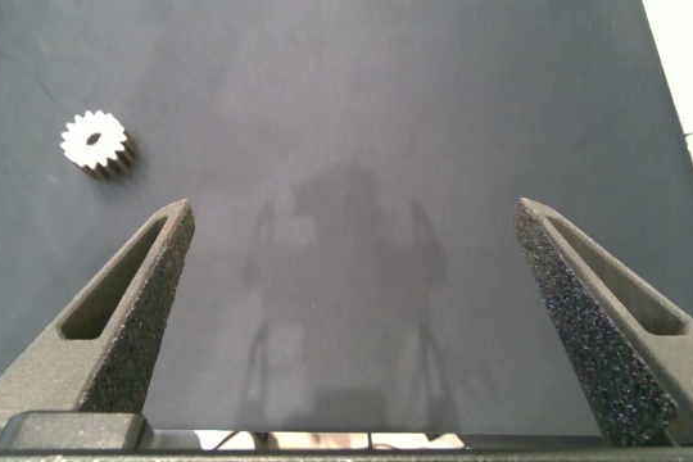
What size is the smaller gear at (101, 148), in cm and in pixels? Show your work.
Actual size ≈ 4.8 cm
Edge pixels: (74, 121), (124, 171)
Size in the image = √((124 - 74)² + (171 - 121)²) = 71 px
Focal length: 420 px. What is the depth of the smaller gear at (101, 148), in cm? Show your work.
Depth = focal length · actual size / size in the image = 420 · 4.8 / 71 = 28.4 cm
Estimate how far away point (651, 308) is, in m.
0.085
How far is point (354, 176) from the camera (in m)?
0.302
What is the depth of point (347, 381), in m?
0.257
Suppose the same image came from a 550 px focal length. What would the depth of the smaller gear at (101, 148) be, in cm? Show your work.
Depth = focal length · actual size / size in the image = 550 · 4.8 / 71 = 37.2 cm
